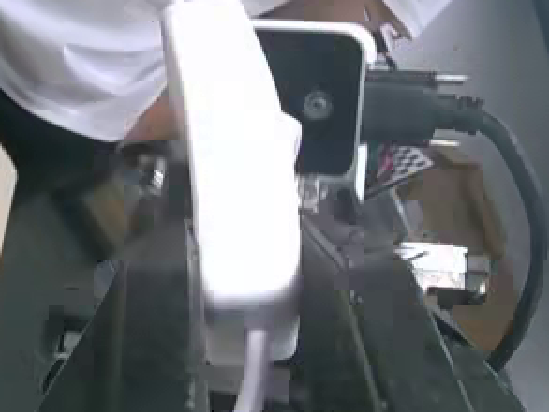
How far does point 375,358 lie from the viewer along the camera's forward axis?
0.070 metres

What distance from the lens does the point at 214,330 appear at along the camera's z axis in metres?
0.094

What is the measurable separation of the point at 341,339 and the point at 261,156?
1.16 inches

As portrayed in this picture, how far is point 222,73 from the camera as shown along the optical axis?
0.343 ft

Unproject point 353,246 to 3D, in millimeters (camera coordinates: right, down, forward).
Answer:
(8, 4, 84)

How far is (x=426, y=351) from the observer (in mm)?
71

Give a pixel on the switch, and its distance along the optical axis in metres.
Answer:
(233, 188), 0.093 metres

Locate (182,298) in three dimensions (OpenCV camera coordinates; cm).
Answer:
(-0.9, 0.9, 7.2)

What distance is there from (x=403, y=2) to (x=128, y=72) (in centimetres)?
26.1

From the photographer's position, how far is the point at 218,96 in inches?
3.98

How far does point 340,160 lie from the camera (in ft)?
0.627

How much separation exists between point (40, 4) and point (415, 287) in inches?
23.91

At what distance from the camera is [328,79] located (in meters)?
0.187

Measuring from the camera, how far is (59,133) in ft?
2.336
